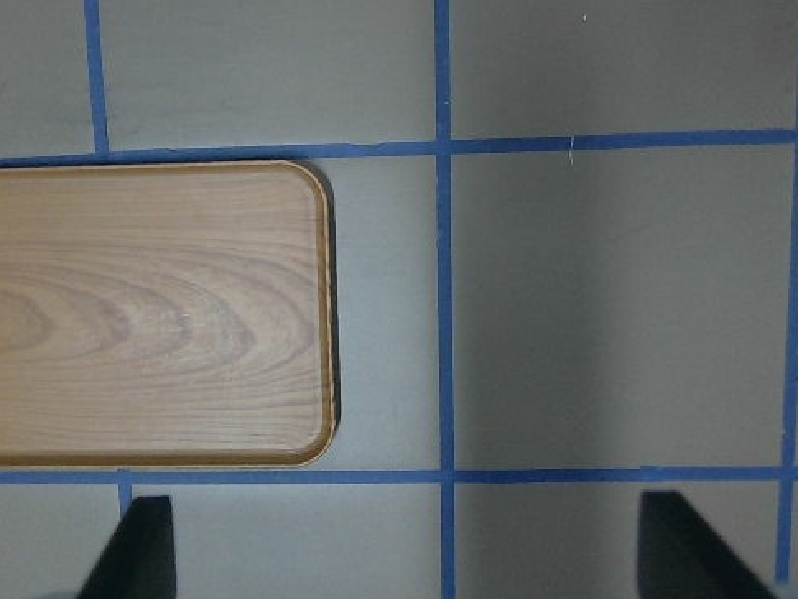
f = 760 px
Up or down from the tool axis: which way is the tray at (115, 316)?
down
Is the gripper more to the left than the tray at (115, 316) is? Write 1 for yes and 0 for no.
0
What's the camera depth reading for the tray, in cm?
55.5
